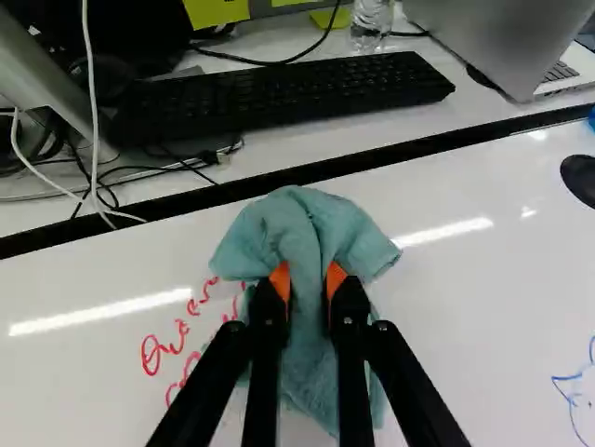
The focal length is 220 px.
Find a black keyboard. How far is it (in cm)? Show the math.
Position in the image: (289, 98)
Edge pixels: (114, 116), (443, 75)
Size in pixels = √((443 − 114)² + (116 − 75)²) = 332 px
Actual size ≈ 43.6 cm
Depth = focal length × actual size / size in pixels = 220 × 43.6 / 332 = 28.9 cm
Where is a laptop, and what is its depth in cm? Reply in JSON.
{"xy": [511, 42], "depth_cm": 27.7}
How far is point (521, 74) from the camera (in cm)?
28.2
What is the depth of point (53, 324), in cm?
19.8
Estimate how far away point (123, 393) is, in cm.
17.4
